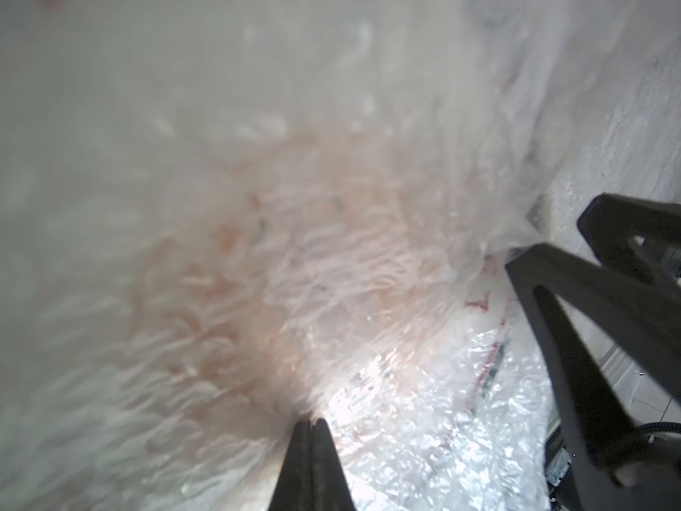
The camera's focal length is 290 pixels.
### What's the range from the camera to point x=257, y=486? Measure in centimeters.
8.5 centimeters

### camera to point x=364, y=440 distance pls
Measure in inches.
4.4 inches

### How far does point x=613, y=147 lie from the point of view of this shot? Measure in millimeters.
191 millimeters

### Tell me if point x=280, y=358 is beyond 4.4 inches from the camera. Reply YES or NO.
NO

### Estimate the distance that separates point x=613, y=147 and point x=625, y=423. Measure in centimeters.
16.1 centimeters

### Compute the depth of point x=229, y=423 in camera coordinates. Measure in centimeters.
7.2 centimeters

